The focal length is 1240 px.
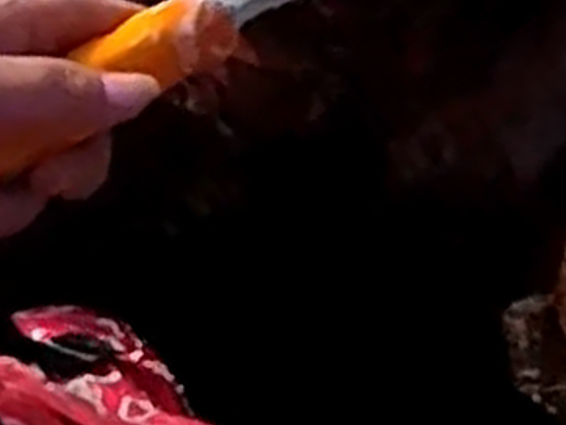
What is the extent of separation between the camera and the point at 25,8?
393 mm

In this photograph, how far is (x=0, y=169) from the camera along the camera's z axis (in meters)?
0.386

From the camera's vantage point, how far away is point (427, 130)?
0.999 meters

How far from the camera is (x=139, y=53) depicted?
0.412 metres

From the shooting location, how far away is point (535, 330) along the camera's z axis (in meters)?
0.826

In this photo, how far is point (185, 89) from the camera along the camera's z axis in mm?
957

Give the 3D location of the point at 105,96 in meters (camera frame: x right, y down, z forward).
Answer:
(-0.055, -0.036, 0.384)

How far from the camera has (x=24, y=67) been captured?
37.2cm

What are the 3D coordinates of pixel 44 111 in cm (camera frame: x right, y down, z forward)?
(-7.2, -3.1, 37.7)

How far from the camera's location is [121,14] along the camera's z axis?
422 mm

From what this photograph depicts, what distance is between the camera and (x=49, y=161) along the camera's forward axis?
0.401 meters
